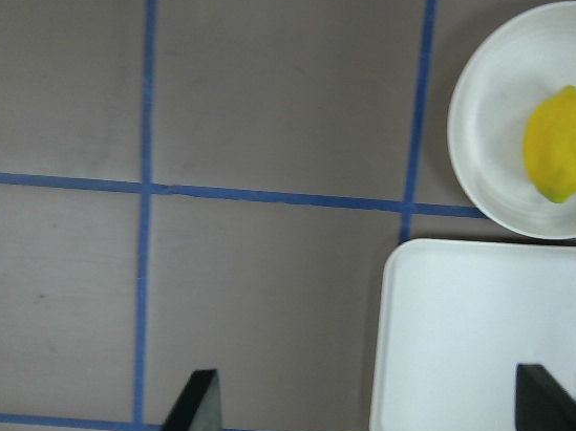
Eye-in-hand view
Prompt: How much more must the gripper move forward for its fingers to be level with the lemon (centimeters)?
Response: 22.6 centimeters

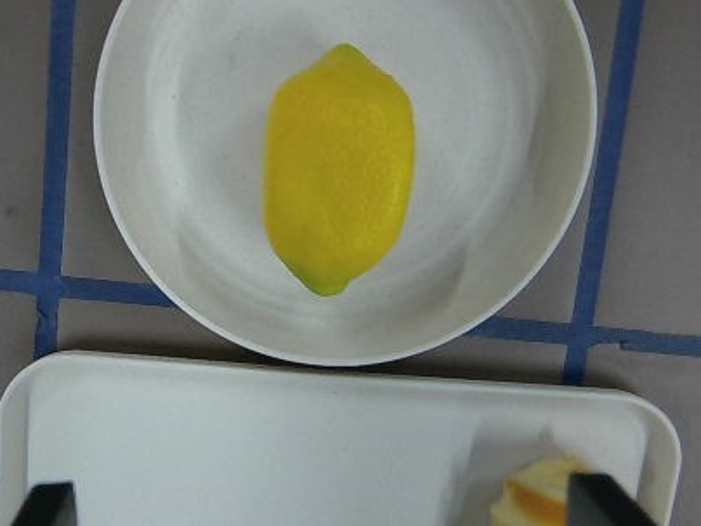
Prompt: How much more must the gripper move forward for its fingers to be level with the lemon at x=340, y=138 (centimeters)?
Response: 12.9 centimeters

